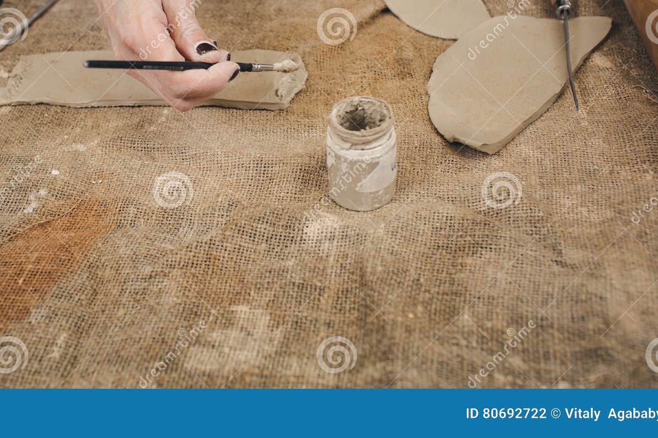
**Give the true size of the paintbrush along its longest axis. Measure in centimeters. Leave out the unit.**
16.2

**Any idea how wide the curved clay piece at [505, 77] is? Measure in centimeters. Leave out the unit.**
9.2

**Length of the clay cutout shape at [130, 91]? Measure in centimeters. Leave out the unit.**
26.9

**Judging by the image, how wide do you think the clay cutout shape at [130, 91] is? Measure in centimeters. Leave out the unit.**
5.4

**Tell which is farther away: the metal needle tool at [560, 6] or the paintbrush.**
metal needle tool

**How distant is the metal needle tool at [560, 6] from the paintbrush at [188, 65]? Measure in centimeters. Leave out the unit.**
34.4

